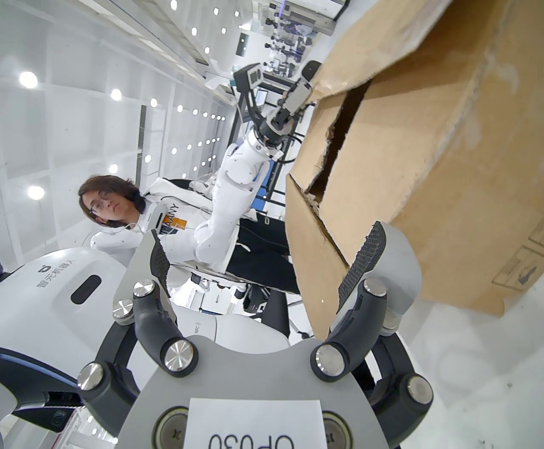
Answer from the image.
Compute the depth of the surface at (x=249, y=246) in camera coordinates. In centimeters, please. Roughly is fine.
approx. 110 centimeters
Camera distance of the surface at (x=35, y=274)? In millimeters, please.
approx. 337 millimeters
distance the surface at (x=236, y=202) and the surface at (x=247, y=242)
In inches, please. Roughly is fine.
approx. 23 inches
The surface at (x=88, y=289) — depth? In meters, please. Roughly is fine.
approx. 0.36 meters
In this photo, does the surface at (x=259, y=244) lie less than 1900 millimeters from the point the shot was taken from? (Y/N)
Y
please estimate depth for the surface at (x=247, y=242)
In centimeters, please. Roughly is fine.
approx. 110 centimeters
